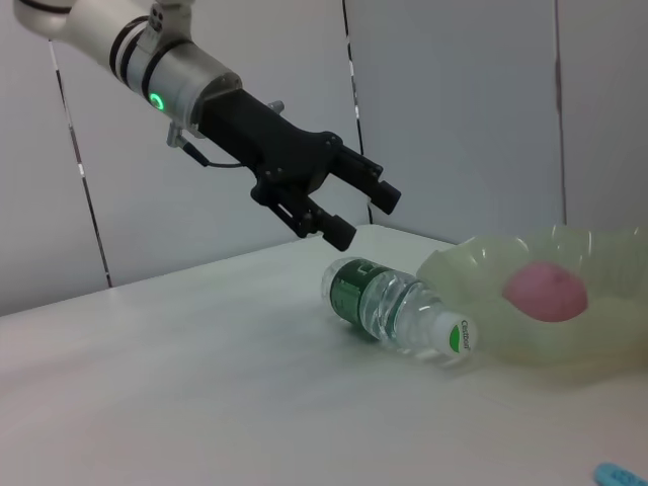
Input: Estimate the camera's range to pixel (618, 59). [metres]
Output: 0.52 metres
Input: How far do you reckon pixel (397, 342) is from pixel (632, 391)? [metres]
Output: 0.16 metres
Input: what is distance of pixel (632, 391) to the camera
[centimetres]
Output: 40 centimetres
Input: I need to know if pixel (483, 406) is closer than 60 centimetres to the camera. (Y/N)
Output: Y
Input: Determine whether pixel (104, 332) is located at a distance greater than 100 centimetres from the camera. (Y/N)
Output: N
